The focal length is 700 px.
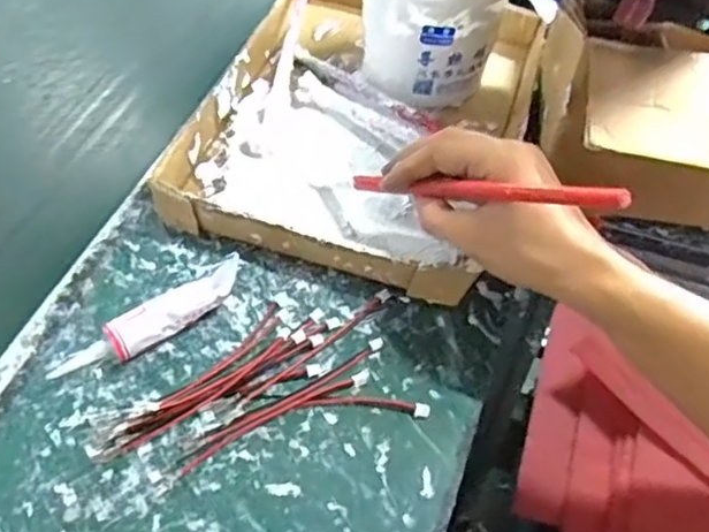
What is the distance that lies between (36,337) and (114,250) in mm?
80

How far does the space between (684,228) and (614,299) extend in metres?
0.17

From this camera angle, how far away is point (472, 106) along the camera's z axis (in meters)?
0.59

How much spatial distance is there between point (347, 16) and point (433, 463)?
0.43 m

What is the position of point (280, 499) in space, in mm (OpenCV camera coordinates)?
(-41, 128, 384)

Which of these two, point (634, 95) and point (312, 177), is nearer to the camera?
point (634, 95)

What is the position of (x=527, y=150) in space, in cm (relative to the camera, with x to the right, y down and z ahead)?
(9.4, -6.3, 38.1)

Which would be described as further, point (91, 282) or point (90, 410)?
point (91, 282)

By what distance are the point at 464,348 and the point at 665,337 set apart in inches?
4.91

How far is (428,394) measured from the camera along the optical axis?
1.391ft

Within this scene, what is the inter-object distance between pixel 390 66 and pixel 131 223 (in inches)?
9.40

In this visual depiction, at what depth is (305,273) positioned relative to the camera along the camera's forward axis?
1.564 ft

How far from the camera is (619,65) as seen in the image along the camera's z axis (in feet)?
1.30

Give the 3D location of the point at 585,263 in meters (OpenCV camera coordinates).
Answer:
(0.120, -0.002, 0.367)

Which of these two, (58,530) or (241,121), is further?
(241,121)

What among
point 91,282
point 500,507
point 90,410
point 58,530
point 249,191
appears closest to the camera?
point 58,530

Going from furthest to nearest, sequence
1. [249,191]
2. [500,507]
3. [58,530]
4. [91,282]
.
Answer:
[500,507] → [249,191] → [91,282] → [58,530]

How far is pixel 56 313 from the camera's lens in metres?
0.45

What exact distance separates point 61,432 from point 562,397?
0.70m

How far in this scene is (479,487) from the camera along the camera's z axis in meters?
1.12

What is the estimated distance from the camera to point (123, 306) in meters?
0.46

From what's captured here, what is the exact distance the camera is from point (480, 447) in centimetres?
112.0

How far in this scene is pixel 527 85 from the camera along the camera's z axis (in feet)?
1.91
